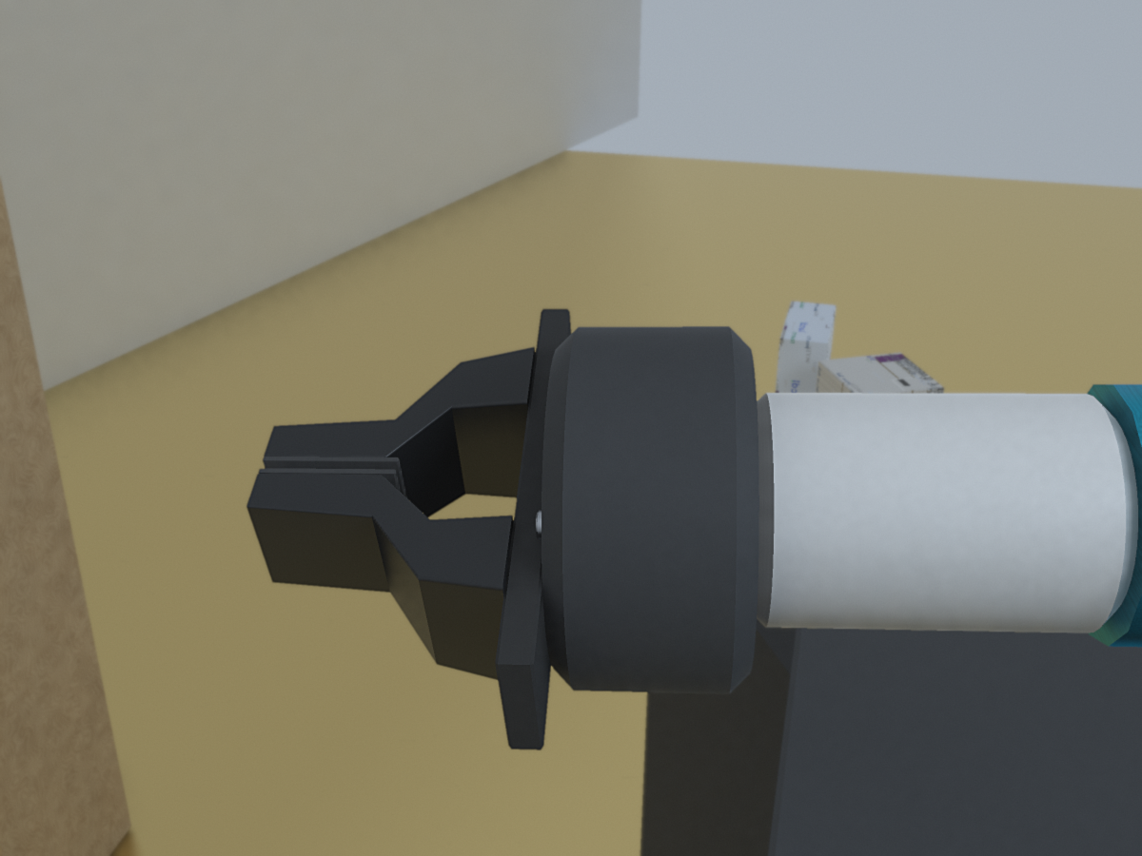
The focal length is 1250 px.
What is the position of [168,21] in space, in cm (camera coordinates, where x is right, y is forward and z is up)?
(-90.6, 281.7, 91.7)

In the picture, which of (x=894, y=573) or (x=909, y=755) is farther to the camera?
(x=909, y=755)

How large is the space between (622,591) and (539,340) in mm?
67

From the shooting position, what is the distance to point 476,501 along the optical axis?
2.31 metres

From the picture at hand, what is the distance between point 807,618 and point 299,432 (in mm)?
99

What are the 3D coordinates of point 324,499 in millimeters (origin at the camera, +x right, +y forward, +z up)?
(-44, 221, -13)

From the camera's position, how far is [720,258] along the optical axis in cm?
355.4

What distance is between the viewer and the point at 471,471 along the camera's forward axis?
0.25m

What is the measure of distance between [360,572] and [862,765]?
0.22m

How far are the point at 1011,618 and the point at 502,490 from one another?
0.322ft

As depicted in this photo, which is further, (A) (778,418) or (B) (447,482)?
(B) (447,482)

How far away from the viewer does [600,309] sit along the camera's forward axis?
3.19 m

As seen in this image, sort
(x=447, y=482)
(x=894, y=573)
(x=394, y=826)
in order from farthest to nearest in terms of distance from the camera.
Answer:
(x=394, y=826) > (x=447, y=482) > (x=894, y=573)

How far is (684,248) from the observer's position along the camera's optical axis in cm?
362.7

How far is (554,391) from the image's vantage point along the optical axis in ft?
0.68

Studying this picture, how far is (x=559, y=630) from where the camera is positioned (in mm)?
205

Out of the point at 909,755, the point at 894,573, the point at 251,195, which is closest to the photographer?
the point at 894,573

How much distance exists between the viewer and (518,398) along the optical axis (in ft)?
0.77

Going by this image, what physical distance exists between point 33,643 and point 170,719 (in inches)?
18.36

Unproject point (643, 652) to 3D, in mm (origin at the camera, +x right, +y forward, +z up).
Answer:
(12, 205, -37)

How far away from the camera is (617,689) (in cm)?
21.8

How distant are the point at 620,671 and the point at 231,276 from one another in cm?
312.8
